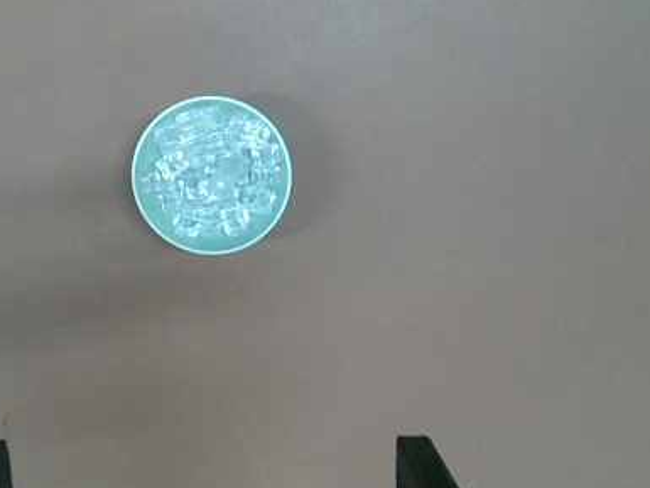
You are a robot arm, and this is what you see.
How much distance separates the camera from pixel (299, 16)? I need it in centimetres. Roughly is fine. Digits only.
57

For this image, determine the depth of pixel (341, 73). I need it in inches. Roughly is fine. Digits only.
23

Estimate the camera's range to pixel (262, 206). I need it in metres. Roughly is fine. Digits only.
0.57

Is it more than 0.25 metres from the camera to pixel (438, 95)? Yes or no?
Yes.

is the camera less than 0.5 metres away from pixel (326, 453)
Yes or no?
No.

